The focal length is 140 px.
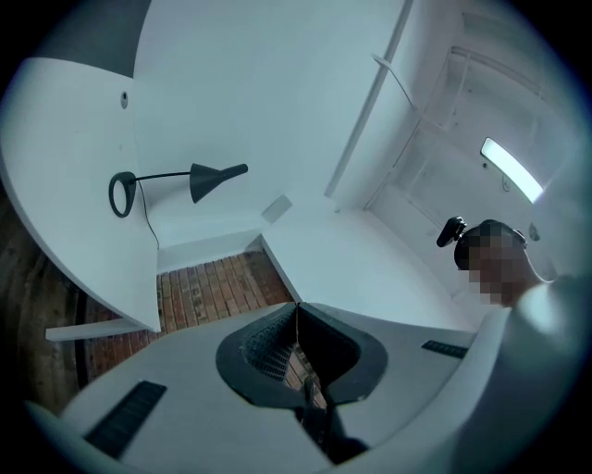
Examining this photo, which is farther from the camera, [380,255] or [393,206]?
[393,206]

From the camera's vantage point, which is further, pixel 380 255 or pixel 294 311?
pixel 380 255

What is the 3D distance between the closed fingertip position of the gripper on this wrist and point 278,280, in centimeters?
80.8

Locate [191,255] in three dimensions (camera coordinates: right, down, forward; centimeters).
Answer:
(-61.5, 12.5, 72.3)

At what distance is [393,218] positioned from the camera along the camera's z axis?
159.1 cm

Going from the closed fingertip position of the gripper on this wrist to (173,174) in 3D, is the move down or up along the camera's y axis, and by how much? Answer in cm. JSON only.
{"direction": "up", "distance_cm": 28.2}

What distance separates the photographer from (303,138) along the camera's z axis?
0.754 meters

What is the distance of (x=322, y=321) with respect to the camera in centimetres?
7.4

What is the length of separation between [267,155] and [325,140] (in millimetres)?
426

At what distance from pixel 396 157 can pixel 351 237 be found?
1190mm

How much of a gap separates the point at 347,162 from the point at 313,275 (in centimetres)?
91.7

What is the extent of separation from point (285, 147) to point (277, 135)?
0.094 meters

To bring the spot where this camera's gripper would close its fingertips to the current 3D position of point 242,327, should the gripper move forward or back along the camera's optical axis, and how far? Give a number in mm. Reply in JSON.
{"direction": "back", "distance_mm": 42}

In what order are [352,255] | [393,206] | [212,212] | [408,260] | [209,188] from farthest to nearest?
[393,206]
[408,260]
[352,255]
[212,212]
[209,188]

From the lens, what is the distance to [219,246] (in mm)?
807

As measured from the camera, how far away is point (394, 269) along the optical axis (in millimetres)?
1067

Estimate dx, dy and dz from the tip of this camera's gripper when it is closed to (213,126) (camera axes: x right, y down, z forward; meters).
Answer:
(-0.369, -0.538, 0.363)

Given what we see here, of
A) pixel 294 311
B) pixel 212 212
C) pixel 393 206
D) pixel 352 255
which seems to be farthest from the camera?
pixel 393 206

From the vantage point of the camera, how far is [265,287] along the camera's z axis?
0.813 metres

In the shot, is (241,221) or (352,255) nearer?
(241,221)

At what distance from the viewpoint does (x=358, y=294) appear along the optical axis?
79.2 cm

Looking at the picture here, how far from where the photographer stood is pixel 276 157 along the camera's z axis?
0.765m

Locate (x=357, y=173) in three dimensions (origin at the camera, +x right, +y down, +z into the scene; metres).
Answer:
(0.595, -0.583, 1.188)

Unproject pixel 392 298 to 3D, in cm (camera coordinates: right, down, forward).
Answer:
(70.7, 45.7, 83.2)

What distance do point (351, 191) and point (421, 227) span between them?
994 millimetres

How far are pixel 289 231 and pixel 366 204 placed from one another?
4.334 feet

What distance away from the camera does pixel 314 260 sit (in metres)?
0.900
